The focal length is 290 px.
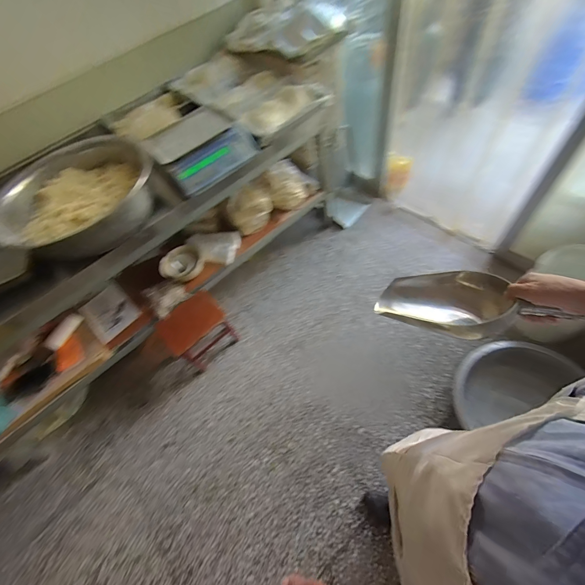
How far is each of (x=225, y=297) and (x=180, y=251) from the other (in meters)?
0.48

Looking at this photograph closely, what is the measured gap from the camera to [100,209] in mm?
999

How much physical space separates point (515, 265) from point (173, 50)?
2083 mm

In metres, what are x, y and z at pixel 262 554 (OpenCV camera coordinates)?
(-0.116, 1.023, 1.140)

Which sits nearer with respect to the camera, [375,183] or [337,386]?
[337,386]

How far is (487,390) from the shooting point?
131.0 centimetres

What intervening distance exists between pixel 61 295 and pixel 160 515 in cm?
113.3

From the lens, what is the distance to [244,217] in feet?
5.15

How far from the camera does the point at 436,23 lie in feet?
6.11

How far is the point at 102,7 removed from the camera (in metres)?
1.86

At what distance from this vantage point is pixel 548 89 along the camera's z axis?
1.17 m

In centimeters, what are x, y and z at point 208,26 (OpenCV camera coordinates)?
(-39.2, -124.6, 137.0)

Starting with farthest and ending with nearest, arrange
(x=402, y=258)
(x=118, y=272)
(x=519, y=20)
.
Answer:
1. (x=402, y=258)
2. (x=118, y=272)
3. (x=519, y=20)

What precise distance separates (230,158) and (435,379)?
130.8 centimetres

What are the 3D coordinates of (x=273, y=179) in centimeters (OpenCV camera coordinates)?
(-10.5, -61.9, 160.1)

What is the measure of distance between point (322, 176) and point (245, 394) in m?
1.48

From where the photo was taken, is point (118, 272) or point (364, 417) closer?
point (364, 417)

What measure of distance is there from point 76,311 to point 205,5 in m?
2.01

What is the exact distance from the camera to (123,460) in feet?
4.64

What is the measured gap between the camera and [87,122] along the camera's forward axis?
142.0 cm

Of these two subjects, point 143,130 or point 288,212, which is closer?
point 143,130

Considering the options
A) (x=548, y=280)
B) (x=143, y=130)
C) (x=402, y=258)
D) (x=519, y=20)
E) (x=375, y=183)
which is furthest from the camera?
(x=375, y=183)

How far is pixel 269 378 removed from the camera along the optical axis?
4.938 ft
